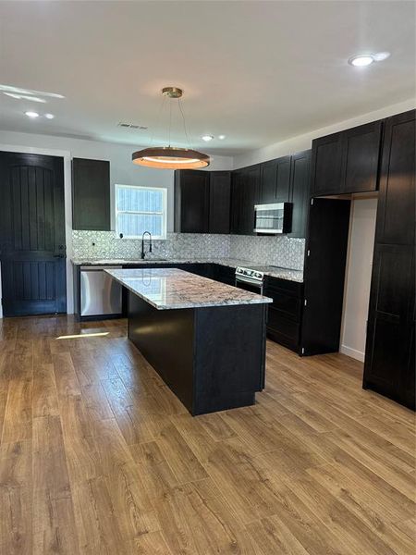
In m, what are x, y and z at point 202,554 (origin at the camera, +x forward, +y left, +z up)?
(1.70, 0.02, -1.27)

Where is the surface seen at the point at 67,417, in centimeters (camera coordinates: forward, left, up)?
(288, 108, -108)

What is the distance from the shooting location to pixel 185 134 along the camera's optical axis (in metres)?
5.29

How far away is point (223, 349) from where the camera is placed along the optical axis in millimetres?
2957

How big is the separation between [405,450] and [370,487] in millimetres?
558

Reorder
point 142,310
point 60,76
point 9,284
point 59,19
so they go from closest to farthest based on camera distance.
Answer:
point 59,19 → point 60,76 → point 142,310 → point 9,284

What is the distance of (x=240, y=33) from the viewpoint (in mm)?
2475

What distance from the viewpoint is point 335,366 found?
416 cm

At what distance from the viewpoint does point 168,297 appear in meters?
2.87

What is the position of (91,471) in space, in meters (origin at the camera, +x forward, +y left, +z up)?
(2.26, 0.70, -1.17)

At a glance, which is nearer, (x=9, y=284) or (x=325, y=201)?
(x=325, y=201)

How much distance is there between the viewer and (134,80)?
10.8ft

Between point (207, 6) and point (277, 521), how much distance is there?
9.43 ft

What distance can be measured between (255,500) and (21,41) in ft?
11.1

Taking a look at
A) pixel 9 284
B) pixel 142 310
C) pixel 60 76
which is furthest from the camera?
pixel 9 284

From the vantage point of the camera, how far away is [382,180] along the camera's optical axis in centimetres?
331

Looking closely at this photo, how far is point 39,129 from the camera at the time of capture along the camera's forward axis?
5219 mm

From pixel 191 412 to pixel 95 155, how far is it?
15.2 ft

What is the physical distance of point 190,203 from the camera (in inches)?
252

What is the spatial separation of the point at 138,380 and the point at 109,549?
190cm

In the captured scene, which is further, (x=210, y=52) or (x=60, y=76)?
(x=60, y=76)

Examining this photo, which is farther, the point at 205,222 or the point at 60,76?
the point at 205,222

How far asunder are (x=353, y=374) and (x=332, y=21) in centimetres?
318
